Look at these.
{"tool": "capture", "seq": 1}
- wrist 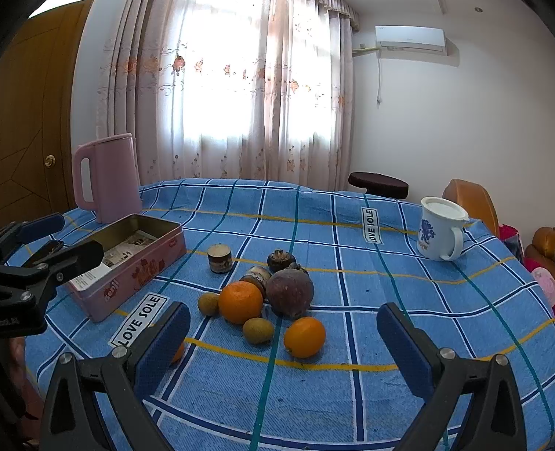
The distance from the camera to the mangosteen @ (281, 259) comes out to 30.3 centimeters.
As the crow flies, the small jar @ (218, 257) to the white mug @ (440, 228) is 35.8 centimeters.
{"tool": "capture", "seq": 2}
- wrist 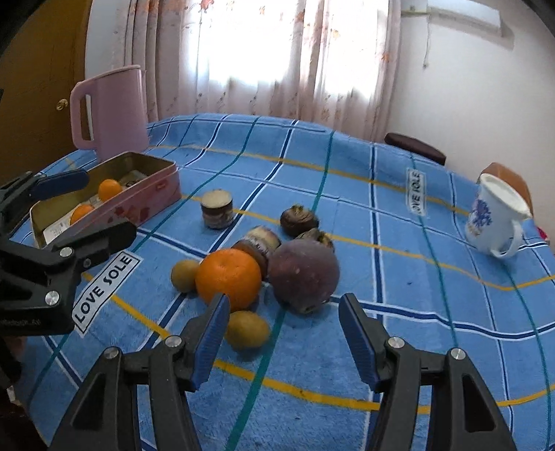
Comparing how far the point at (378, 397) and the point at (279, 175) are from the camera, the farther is the point at (279, 175).
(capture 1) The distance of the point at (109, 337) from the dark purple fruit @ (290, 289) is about 20.9 centimeters.
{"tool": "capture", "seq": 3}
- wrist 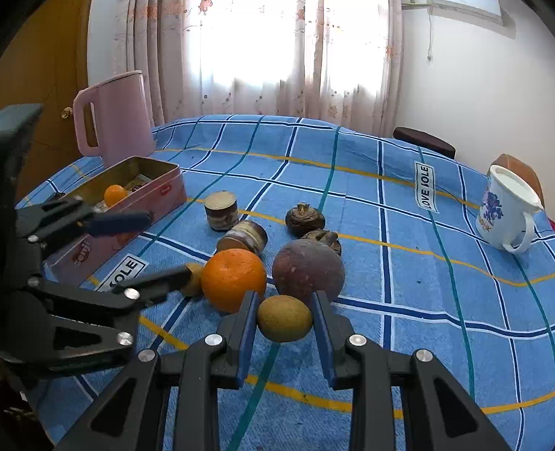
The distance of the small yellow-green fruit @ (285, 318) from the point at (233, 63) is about 129.6 centimeters.
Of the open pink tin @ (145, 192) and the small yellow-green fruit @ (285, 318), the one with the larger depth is the open pink tin.
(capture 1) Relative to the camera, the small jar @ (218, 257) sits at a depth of 29.0 centimeters.
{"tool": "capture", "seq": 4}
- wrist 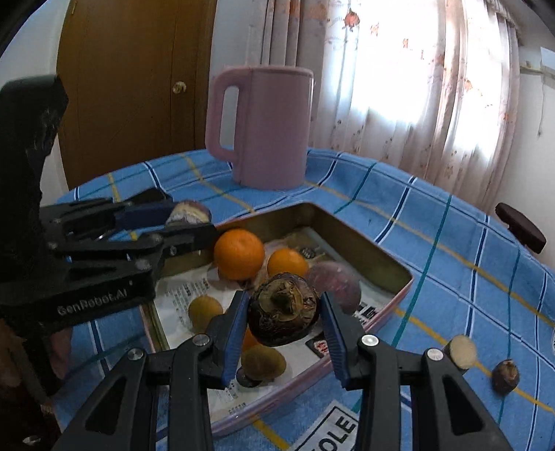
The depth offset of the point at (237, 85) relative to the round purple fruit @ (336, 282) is 14.9 centimeters.
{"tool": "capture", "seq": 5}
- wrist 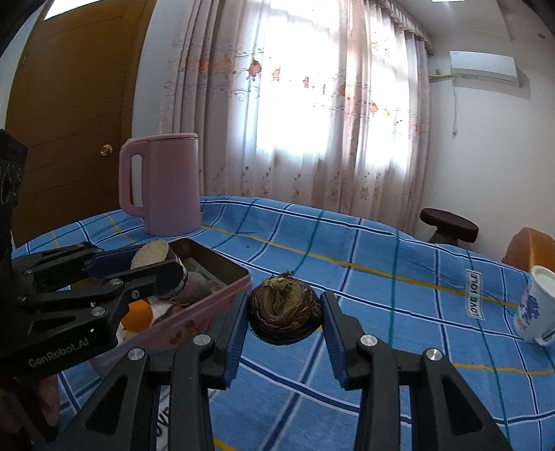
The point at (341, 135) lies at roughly 129.8 centimeters from the camera.
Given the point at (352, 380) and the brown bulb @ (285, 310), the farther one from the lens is the brown bulb @ (285, 310).
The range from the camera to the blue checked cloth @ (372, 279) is 32.0 centimeters.
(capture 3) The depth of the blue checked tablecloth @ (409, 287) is 16.2 centimeters.
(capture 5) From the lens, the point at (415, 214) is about 209.7 centimeters away.
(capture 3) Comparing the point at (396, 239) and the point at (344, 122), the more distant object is the point at (344, 122).
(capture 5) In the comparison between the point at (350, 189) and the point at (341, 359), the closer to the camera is the point at (341, 359).
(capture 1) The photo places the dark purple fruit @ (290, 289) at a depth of 21.5 centimeters.
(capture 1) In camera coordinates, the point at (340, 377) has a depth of 15.4 centimeters.
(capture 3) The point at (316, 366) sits 11.9 centimeters from the camera.
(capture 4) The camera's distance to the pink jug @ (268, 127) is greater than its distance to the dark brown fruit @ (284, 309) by 23.4 centimeters.
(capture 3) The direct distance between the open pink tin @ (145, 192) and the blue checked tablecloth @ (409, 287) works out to 27.8 centimeters.
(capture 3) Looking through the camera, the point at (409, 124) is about 193.4 centimeters away.
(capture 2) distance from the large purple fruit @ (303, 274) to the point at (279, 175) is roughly 22.5 centimeters
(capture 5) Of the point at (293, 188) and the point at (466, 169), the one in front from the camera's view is the point at (293, 188).
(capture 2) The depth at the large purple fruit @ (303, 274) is 13.7 centimeters.
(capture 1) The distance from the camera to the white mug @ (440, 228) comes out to 31.1 centimeters.
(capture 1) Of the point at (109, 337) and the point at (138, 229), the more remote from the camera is the point at (138, 229).
